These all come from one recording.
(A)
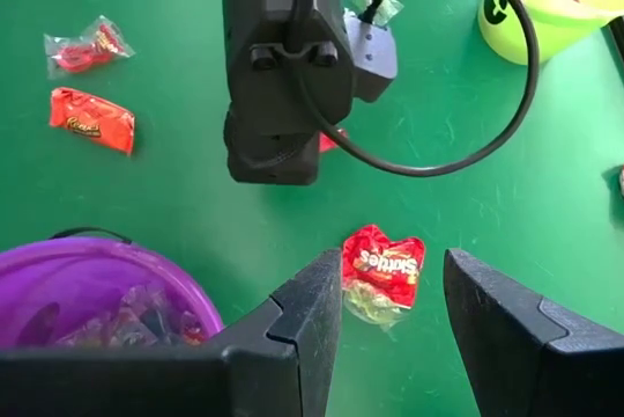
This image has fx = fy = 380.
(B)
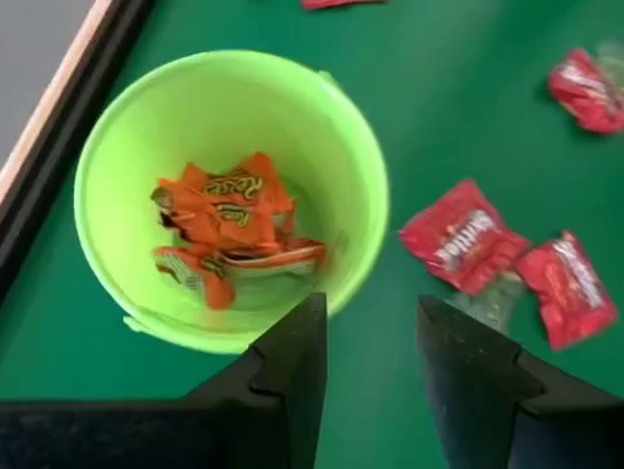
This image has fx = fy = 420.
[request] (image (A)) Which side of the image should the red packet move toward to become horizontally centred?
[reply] Right.
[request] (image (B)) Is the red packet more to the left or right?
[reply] Right.
